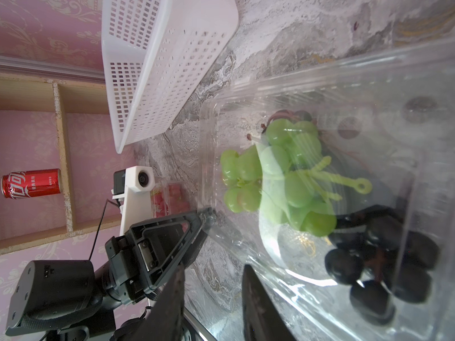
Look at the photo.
How far is the white basket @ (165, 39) laterally from where the fingertips are?
A. right by 42 mm
B. left by 42 mm
B
Gripper vs the container @ (393, 105) in the camera picture: move up or move down to point straight at it?
A. down
B. up
B
Report the distance the white basket lies ahead of the fingertips along the gripper's heading.
A. 138 mm
B. 63 mm
C. 29 mm
A
Sideways distance, fingertips to the container @ (393, 105)?
A. left by 116 mm
B. right by 116 mm
B
Would a 31 mm advance of the TCP along its approach vector fall short of the container @ (393, 105)?
A. Yes
B. No
A
I'd like to know the vertical offset, gripper frame, from my fingers' line to the white basket.
A. down by 107 mm
B. up by 107 mm
B
